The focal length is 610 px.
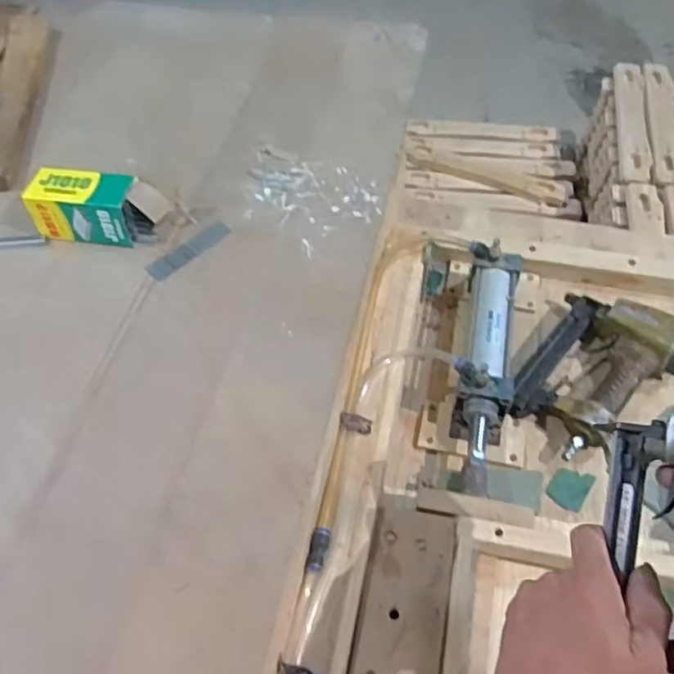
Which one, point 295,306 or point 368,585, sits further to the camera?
point 295,306

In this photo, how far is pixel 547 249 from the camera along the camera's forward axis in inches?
33.78

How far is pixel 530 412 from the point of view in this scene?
72.7 centimetres

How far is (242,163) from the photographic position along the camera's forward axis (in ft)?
2.59

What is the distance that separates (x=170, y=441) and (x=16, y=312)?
9.72 inches

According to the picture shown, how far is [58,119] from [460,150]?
120.7 cm

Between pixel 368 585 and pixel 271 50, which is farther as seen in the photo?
pixel 271 50

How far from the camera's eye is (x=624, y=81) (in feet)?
5.49

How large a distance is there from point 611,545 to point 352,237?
1.394 ft

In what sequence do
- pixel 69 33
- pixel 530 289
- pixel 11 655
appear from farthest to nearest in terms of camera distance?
pixel 69 33
pixel 530 289
pixel 11 655

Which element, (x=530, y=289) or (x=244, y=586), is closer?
(x=244, y=586)

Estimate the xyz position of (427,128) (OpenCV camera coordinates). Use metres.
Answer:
(0.275, -0.633, 1.849)

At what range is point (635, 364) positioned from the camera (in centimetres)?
72.6

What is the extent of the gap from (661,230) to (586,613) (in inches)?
48.88

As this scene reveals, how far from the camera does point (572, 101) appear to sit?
7.804 ft

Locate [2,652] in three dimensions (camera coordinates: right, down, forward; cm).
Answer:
(-26.0, 24.6, 47.3)

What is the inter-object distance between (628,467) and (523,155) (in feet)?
5.07

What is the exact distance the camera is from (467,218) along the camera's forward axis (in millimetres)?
915

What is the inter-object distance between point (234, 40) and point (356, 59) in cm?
19.5

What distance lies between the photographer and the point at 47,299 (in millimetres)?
671

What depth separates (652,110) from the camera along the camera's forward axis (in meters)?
1.60

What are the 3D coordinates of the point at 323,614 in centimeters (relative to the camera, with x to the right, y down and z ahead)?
(-1.2, 25.0, 54.6)

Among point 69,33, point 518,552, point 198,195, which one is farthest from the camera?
point 69,33
